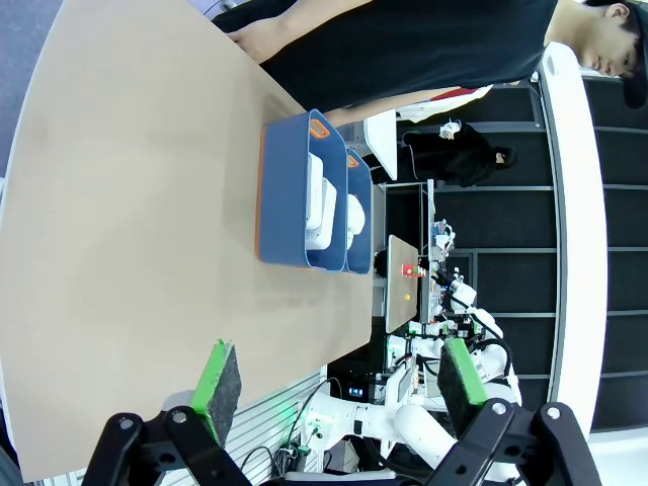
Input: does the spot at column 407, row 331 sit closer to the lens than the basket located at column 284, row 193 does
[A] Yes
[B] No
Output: B
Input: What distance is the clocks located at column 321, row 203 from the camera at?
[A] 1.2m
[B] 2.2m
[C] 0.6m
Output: C
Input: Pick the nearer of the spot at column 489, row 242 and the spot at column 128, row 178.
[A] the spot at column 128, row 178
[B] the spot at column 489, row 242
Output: A
